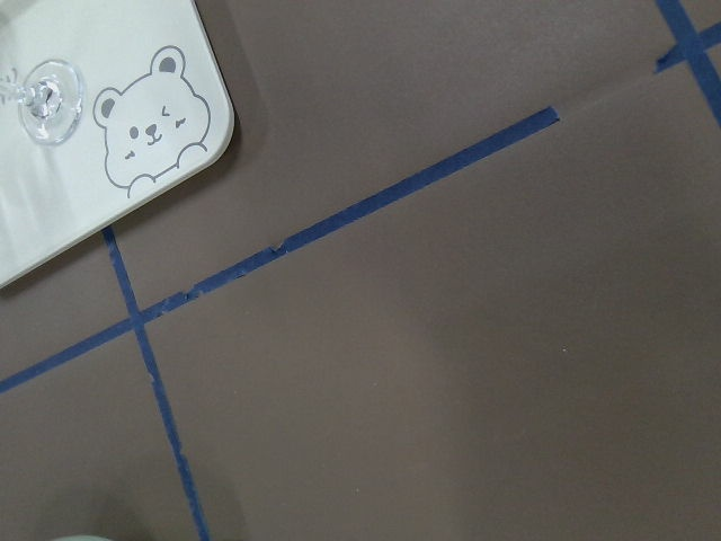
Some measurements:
Prompt: Tell me if the point at (667, 215) is farther away than the point at (325, 343). Reply YES or NO.
Response: NO

Prompt: Tell me if the point at (628, 122) is farther away than the point at (18, 135). Reply YES or NO.
Response: NO

Prompt: Tell me if the point at (234, 241) is farther away than the point at (575, 125). Reply YES or NO.
Response: YES

Prompt: Can you tell how far the point at (165, 91) is from the camera? Roughly is fine. Write numbers in words.
Response: thirty-nine centimetres

Prompt: Please give distance of the point at (575, 125) from the point at (628, 122). Roughly is fine. Write numbers in words.
Response: three centimetres

